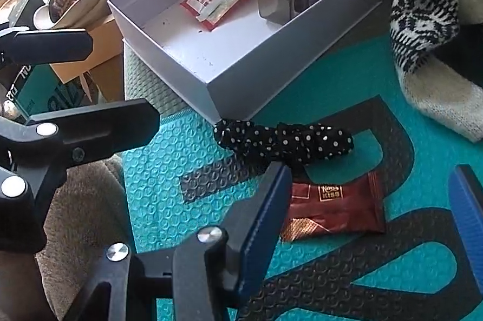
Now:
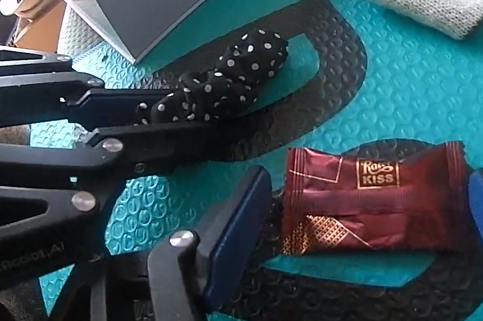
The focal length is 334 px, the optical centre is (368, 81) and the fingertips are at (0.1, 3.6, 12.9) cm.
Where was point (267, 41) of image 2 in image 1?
[339, 130]
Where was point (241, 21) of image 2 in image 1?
[315, 114]
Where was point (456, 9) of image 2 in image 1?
[475, 123]
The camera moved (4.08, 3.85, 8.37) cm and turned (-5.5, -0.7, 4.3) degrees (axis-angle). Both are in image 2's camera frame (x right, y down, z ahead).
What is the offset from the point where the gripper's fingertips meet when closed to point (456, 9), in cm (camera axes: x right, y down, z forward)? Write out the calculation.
In image 1: (475, 123)
Lens distortion: too large to triangulate
Depth by eye ≈ 15.9 cm
Right of the camera ≈ 4.3 cm
Down from the camera ≈ -3.6 cm
From the fingertips = (right, down, depth) - fingertips = (4.3, -3.6, 15.9) - (0.1, 3.6, 12.9) = (4.2, -7.2, 3.0) cm
Would the fingertips close on that exact spot? no
